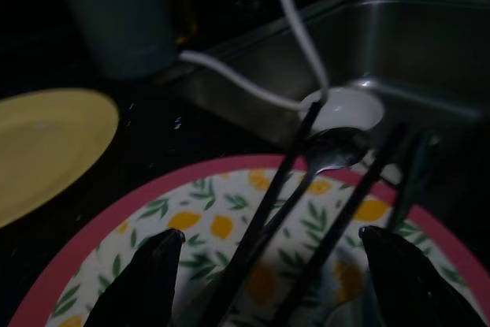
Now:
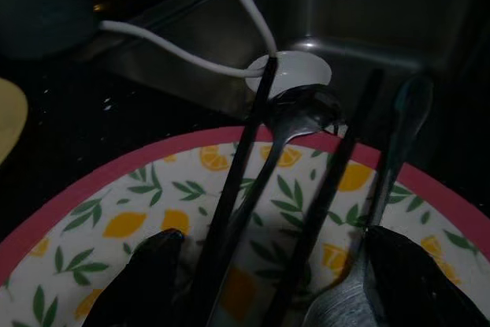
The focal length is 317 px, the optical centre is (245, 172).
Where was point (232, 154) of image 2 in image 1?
[272, 178]
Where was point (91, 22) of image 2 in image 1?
[172, 52]
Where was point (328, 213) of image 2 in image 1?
[344, 236]
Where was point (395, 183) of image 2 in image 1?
[405, 221]
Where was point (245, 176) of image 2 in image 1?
[280, 198]
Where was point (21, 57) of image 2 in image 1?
[116, 77]
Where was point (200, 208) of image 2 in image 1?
[242, 217]
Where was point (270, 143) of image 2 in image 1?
[304, 173]
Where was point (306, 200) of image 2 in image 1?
[329, 224]
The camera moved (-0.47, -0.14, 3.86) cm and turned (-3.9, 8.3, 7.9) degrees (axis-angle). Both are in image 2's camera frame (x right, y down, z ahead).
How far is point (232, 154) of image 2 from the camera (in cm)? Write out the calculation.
In image 1: (272, 178)
Lens distortion: small
Corrected for the turn = (272, 178) rotated by (3.9, -8.3, -7.9) degrees = (225, 156)
Disparity in x = 225 − 232 = -7 px, too small to triangulate
Depth by eye ≈ 17.0 cm
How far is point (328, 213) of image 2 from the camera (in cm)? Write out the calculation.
In image 1: (344, 236)
Lens distortion: small
Corrected for the turn = (344, 236) rotated by (3.9, -8.3, -7.9) degrees = (301, 202)
Disparity in x = 301 − 328 = -27 px
Pixels from centre = 301 − 245 = 56 px
Depth = (focal length × move right − pixels from centre × move ahead) / disparity = (317 × (-0.47) − 56 × 3.86) / (-27) = (-148.99 − 216.16) / (-27) = -365.15 / (-27) = 13.5 cm
